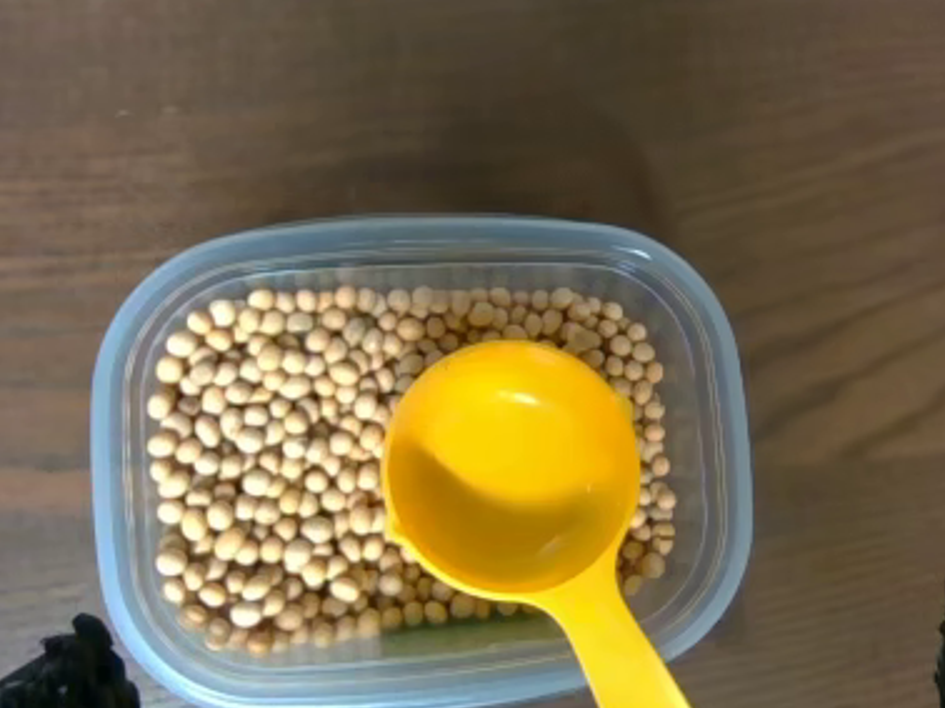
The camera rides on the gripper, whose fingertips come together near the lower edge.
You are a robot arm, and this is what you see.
<question>How far are the fingers' ends from the bowl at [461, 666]? In m, please. Reply in plain English.</question>
<answer>roughly 0.113 m</answer>
<question>Tell me how far into the scene the yellow scoop sits, measured from the camera. In m, please. Reply in plain English.</question>
<answer>It's 0.212 m away.</answer>
